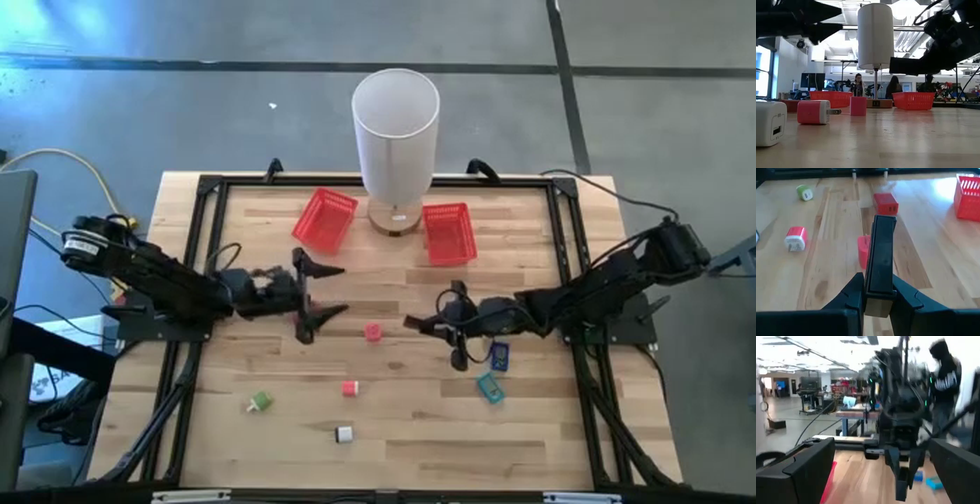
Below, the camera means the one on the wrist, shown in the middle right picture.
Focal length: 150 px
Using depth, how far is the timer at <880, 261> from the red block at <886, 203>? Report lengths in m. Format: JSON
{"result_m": 0.268}
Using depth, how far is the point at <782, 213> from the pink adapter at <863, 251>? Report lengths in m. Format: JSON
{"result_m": 0.257}
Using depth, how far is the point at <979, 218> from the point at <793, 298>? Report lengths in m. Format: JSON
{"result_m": 0.373}
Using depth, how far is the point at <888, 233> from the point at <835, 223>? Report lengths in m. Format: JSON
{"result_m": 0.240}
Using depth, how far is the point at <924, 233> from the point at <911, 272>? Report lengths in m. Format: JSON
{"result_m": 0.104}
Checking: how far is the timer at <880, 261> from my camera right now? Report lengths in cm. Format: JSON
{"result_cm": 8.5}
